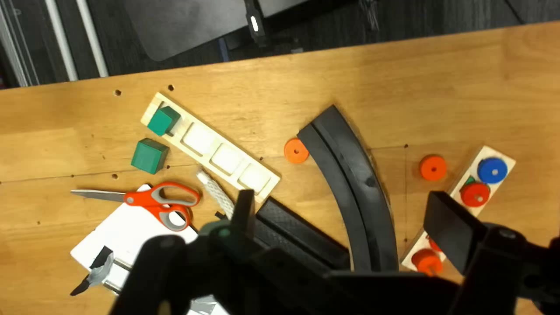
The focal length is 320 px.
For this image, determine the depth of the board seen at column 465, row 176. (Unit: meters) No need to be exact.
0.46 meters
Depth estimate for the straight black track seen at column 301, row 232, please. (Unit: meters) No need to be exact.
0.51 meters
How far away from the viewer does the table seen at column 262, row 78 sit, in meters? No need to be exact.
0.45 meters
